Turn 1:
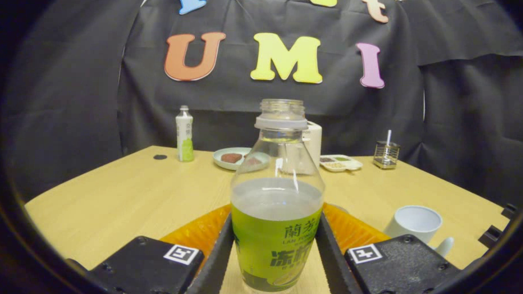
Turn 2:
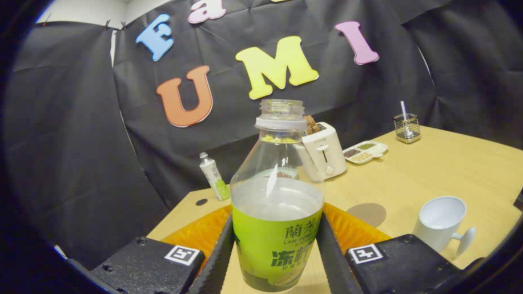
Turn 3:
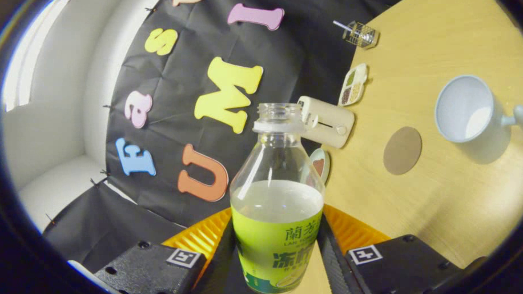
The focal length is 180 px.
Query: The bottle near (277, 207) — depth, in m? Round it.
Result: 0.10 meters.
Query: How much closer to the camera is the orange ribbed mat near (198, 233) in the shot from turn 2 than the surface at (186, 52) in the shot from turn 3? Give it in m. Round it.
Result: 0.71 meters.
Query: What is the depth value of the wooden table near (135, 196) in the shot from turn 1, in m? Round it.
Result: 0.32 meters.
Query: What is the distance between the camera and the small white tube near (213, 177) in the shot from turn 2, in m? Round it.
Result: 0.65 meters.
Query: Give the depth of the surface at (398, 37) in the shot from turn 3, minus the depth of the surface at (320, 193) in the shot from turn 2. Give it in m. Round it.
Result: 0.24 meters.
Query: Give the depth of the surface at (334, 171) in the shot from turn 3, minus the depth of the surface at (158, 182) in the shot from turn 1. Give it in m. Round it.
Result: 0.18 meters.
